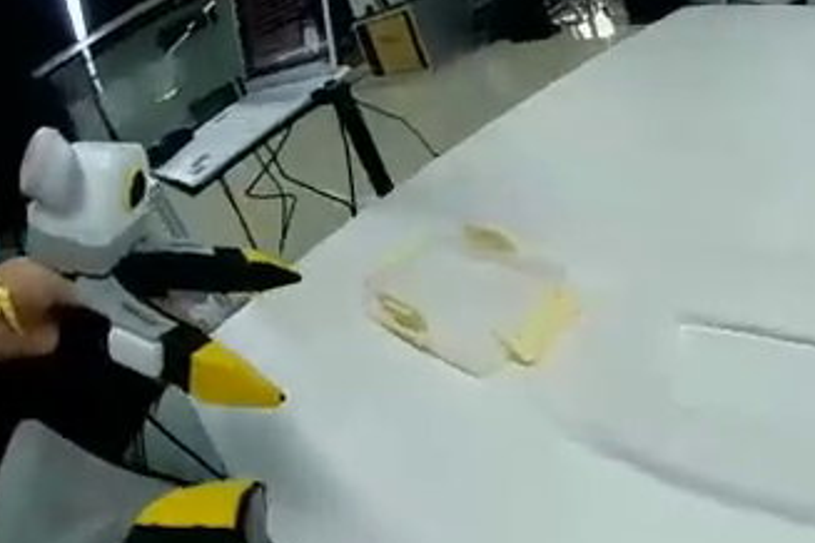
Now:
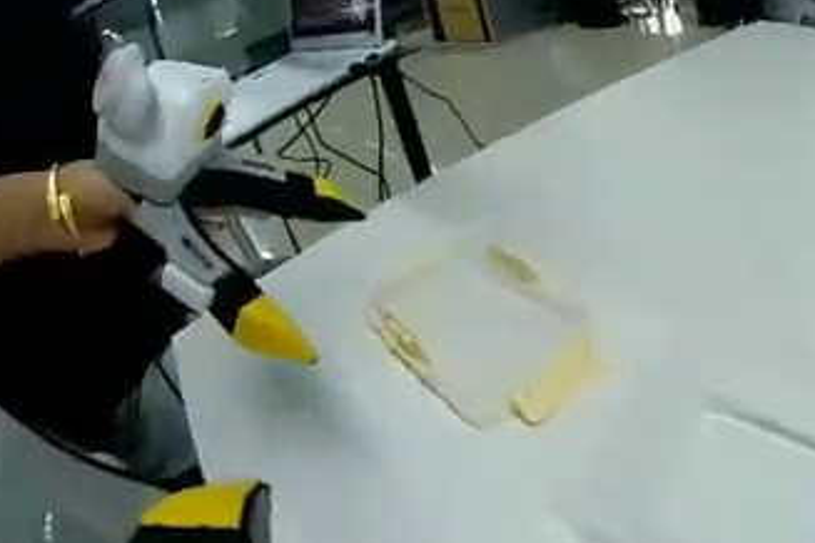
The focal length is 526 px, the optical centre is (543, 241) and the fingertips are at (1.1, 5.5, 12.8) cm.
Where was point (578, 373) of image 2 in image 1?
[560, 317]
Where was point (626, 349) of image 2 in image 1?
[599, 291]
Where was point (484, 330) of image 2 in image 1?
[472, 296]
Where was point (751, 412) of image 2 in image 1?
[720, 320]
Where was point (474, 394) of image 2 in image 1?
[471, 350]
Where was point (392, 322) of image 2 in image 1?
[391, 302]
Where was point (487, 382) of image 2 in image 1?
[482, 337]
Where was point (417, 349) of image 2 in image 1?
[417, 320]
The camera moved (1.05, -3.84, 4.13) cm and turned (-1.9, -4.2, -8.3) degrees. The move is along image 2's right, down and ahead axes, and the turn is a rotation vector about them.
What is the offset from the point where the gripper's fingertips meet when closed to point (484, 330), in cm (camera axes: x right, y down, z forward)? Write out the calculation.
Match in image 1: (472, 296)
Lens distortion: small
With the camera's turn undone = (472, 296) rotated by (1.9, 4.2, 8.3) degrees = (505, 270)
Parallax in y = 270 - 330 = -60 px
Pixels from centre = 270 - 241 = 29 px
Depth = (focal length * move down - pixels from centre * move ahead) / parallax = (526 * (-3.84) - 29 * 4.13) / (-60) = (-2019.84 - 119.77) / (-60) = -2139.61 / (-60) = 35.7 cm
Right of the camera = (x - centre x) * depth / focal length = (484 - 543) * 35.7 / 526 = -4.0 cm
Down from the camera = (y - centre y) * depth / focal length = (330 - 241) * 35.7 / 526 = 6.0 cm
Offset = (right, down, depth) - fingertips = (-4.0, 6.0, 35.7) - (1.1, 5.5, 12.8) = (-5.1, 0.5, 22.9) cm
Between the fingers? no
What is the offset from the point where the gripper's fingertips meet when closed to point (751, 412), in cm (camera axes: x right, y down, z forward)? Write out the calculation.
Match in image 1: (720, 320)
Lens distortion: too large to triangulate
Estimated depth ≈ 26.3 cm
Right of the camera ≈ 11.4 cm
Down from the camera ≈ 9.4 cm
Offset = (right, down, depth) - fingertips = (11.4, 9.4, 26.3) - (1.1, 5.5, 12.8) = (10.3, 3.9, 13.5) cm
Between the fingers? no
